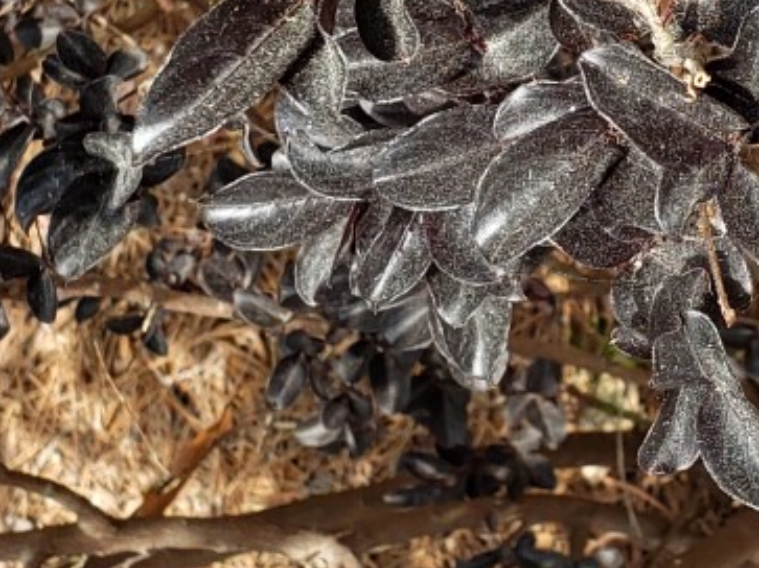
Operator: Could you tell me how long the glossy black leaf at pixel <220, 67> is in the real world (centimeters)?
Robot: 4.7 cm.
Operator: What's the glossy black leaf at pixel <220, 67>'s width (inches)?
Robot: 0.8 in.
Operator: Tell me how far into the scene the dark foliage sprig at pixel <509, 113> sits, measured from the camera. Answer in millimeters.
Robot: 477 mm.
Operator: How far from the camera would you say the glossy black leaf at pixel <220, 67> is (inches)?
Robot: 18.2 in.
